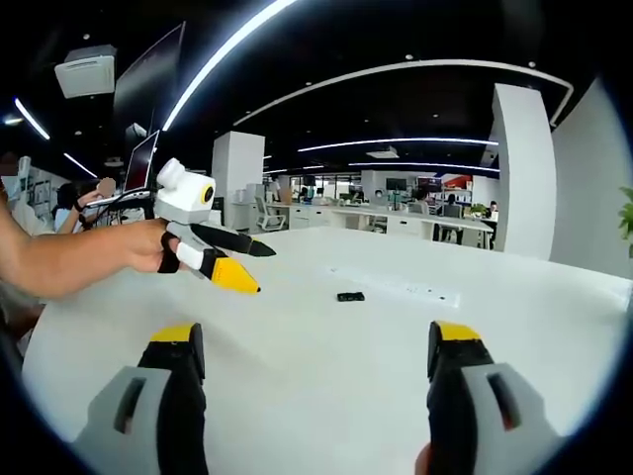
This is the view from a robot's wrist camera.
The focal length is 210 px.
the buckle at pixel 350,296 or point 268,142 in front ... The buckle at pixel 350,296.
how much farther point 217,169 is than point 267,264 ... 4.11 metres.
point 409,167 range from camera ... 4.62 metres.
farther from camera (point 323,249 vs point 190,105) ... Point 190,105.
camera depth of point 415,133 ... 3.75 metres.
